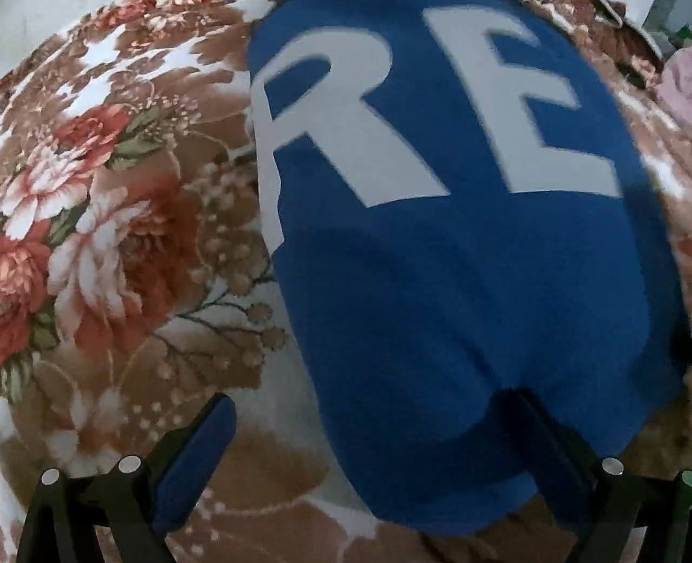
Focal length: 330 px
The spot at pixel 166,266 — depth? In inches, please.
6.9
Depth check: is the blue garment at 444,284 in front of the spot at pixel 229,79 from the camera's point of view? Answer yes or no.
yes
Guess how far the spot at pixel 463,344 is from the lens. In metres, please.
0.096
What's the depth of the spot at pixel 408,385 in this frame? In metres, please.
0.095
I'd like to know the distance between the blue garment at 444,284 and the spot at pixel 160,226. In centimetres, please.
17.7
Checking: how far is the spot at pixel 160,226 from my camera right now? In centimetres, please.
18.6
